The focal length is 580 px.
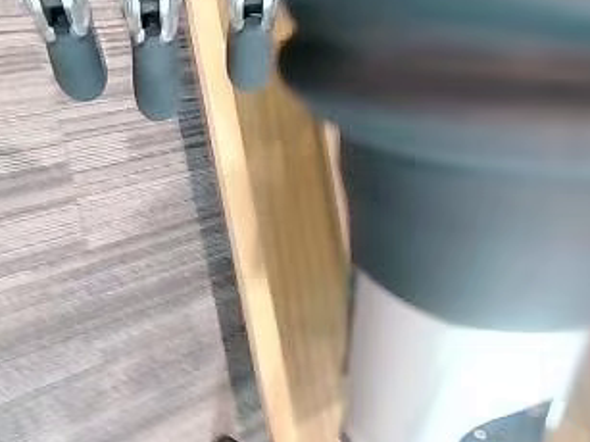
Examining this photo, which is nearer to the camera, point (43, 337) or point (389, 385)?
point (389, 385)

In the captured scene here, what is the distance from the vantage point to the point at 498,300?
0.211ft

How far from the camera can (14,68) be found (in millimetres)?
537

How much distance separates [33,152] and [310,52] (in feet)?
1.85

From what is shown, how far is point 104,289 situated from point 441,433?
589mm

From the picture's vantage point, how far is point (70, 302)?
1.945 feet

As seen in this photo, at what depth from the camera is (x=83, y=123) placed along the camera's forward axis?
1.929 feet

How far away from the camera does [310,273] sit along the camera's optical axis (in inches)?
25.69

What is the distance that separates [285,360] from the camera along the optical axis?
2.128 feet

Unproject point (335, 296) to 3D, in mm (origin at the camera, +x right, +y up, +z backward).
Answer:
(43, -83, -677)

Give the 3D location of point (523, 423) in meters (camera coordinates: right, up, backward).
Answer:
(0.025, -0.022, -0.073)

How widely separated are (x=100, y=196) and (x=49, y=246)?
0.08 metres

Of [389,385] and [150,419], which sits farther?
[150,419]

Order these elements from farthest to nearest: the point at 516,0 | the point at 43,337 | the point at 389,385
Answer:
the point at 43,337 > the point at 389,385 > the point at 516,0

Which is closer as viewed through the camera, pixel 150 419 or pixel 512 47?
pixel 512 47

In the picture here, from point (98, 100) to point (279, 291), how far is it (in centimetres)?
28.2

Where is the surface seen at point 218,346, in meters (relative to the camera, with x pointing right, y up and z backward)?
(-0.094, -0.152, -0.717)

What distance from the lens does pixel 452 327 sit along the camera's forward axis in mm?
67

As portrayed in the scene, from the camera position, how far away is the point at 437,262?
0.06 m

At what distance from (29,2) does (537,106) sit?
107 mm

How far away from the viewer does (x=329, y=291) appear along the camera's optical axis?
26.39 inches

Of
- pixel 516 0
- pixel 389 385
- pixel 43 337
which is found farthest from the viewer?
pixel 43 337

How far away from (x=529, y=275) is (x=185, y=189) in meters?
0.63
